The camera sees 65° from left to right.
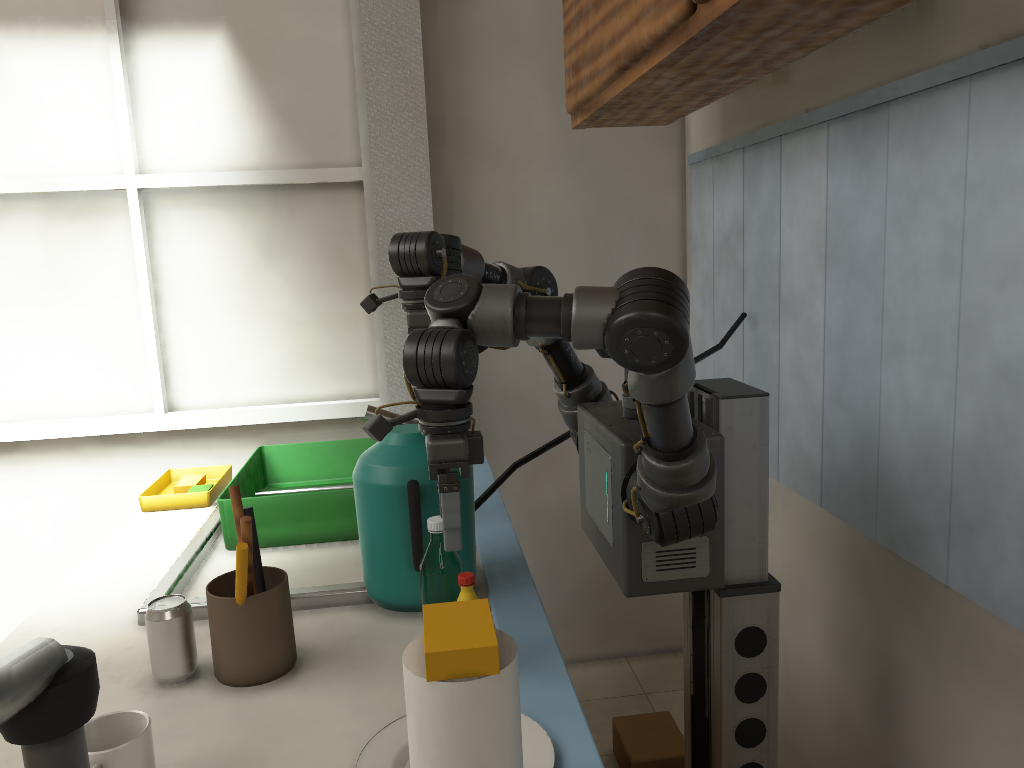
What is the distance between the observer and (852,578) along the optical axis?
1815mm

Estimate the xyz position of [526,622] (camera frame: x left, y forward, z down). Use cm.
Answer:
(-2.4, 132.4, 39.6)

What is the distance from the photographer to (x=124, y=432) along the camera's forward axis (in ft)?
8.360

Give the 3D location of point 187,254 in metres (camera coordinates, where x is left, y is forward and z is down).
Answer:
(1.040, 2.552, -0.415)

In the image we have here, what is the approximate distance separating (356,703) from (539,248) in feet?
6.026

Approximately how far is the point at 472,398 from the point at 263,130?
1095 millimetres

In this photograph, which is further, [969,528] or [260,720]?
[969,528]

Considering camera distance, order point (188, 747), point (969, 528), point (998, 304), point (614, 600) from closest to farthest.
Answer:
point (188, 747) → point (998, 304) → point (969, 528) → point (614, 600)

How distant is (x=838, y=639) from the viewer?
189.6cm

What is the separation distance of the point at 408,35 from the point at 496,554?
64.17 inches

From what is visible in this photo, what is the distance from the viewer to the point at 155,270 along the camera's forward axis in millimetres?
2548

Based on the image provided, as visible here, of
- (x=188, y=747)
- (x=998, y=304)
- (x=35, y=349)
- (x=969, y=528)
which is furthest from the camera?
(x=35, y=349)

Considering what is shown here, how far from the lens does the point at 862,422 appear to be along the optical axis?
164.5 cm

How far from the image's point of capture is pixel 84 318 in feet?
8.346

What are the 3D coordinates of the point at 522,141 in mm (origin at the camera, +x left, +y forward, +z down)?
(-35, 2628, -800)

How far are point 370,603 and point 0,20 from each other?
2.166 meters

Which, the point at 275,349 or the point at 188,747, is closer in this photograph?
the point at 188,747

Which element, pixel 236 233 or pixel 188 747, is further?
pixel 236 233

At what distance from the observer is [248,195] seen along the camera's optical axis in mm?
2547

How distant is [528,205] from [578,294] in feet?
5.842

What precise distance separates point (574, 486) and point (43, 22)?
2.229 metres

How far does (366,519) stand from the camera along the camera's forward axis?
139.5cm

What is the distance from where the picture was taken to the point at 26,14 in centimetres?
238.6
